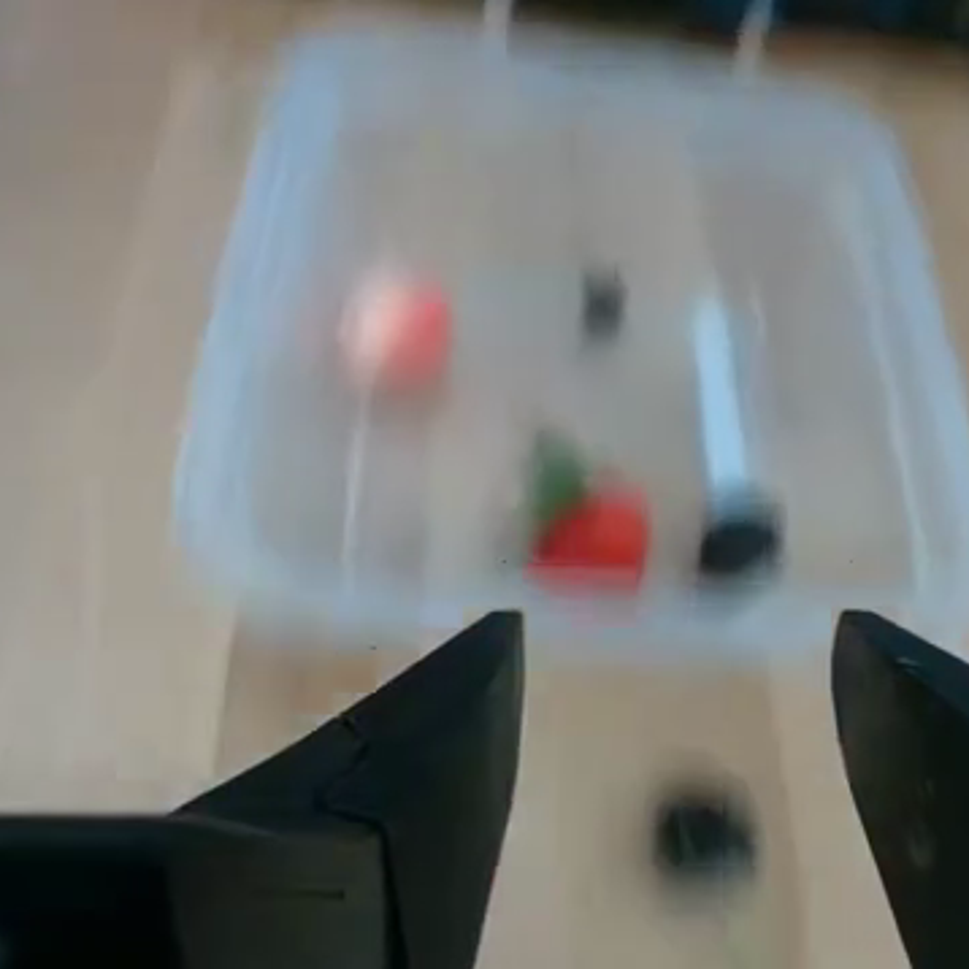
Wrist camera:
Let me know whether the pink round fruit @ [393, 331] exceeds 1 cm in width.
Yes
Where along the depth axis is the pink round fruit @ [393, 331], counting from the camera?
23.8 cm
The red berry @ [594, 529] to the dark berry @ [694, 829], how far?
7.7 cm
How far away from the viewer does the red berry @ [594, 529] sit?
22.0 cm
